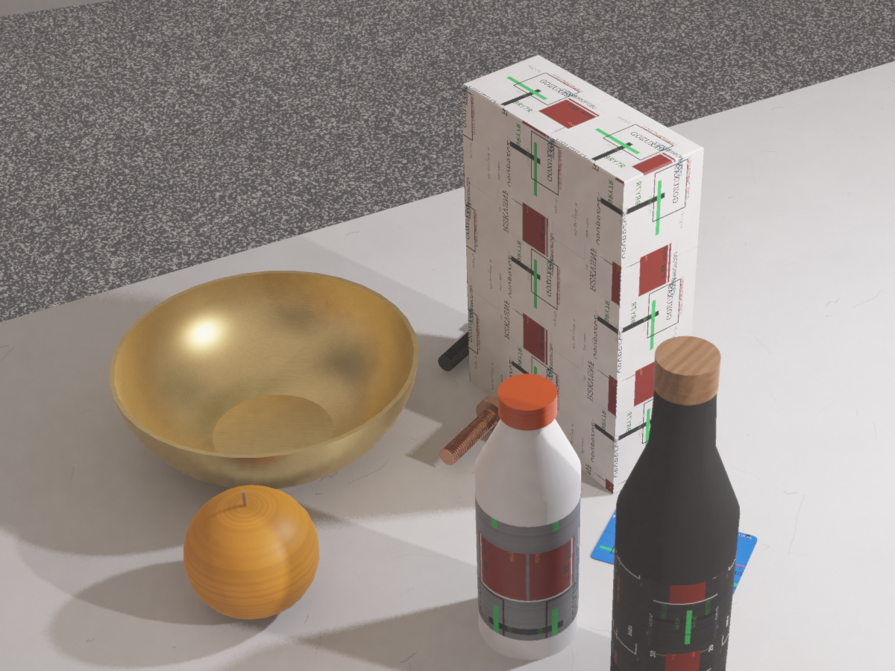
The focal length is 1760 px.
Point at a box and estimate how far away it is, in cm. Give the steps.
Location: (576, 250)
Edges: (581, 79), (592, 477)
Span in pixels = √((592 - 581)² + (477 - 79)²) = 398 px
Real span ≈ 24.3 cm
Depth = focal length × real span / span in pixels = 1760 × 24.3 / 398 = 107.5 cm
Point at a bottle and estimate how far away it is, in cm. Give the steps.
Location: (676, 526)
Edges: (616, 502), (739, 507)
Span in pixels = √((739 - 616)² + (507 - 502)²) = 123 px
Real span ≈ 5.9 cm
Depth = focal length × real span / span in pixels = 1760 × 5.9 / 123 = 84.4 cm
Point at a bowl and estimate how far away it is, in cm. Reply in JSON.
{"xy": [265, 376], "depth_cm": 116.4}
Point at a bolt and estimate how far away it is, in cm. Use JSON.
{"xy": [472, 431], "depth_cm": 109.9}
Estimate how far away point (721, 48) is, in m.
2.970
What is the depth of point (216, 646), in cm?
98.0
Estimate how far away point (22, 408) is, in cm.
115.6
